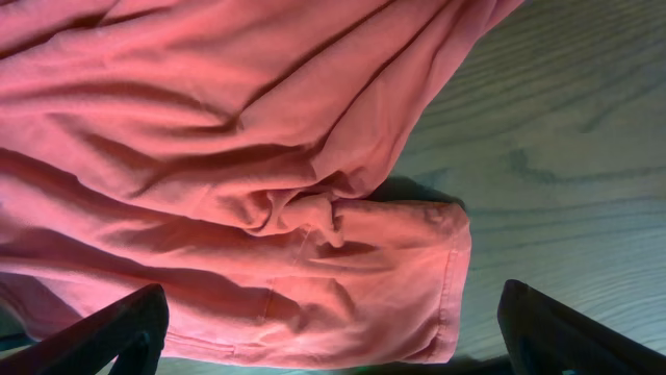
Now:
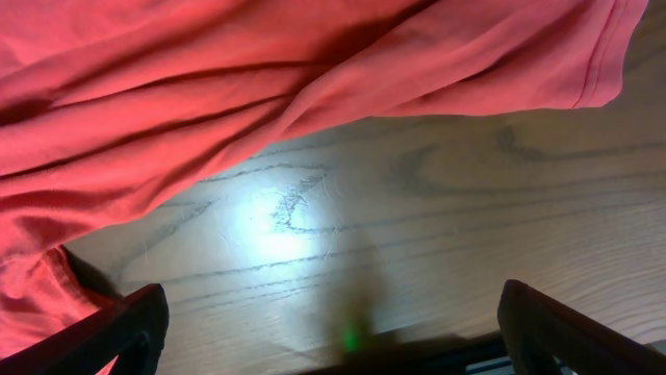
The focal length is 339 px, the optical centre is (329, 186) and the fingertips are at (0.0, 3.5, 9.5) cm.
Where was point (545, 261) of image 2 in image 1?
[562, 283]
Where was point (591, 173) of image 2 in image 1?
[604, 195]
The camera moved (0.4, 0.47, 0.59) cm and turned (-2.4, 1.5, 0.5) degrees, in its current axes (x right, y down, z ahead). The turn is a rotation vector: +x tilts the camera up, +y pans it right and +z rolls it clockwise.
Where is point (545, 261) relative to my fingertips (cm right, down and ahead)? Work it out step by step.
Same point in image 1: (562, 283)
Lens distortion: small
With the camera's turn undone = (562, 283) rotated by (2.4, -1.5, -0.5) degrees = (548, 264)
Shift in x = 548 − 545 = 3 px, too small to triangulate
Depth by eye ≈ 28.7 cm
Right of the camera ≈ 18.5 cm
Down from the camera ≈ 6.5 cm
Offset = (right, down, depth) − fingertips = (18.5, 6.5, 28.7) − (0.0, 3.5, 9.5) = (18.5, 3.0, 19.2) cm
Would closing now pinch that exact spot? no
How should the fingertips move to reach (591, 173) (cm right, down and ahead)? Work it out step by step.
Same point in image 1: (604, 195)
Lens distortion: small
With the camera's turn undone = (604, 195) rotated by (2.4, -1.5, -0.5) degrees = (590, 178)
Shift in y = 178 − 173 = 5 px, too small to triangulate
Depth by eye ≈ 25.6 cm
Right of the camera ≈ 20.0 cm
Down from the camera ≈ -1.0 cm
Offset = (right, down, depth) − fingertips = (20.0, -1.0, 25.6) − (0.0, 3.5, 9.5) = (20.0, -4.5, 16.1) cm
Would closing now pinch that exact spot? no
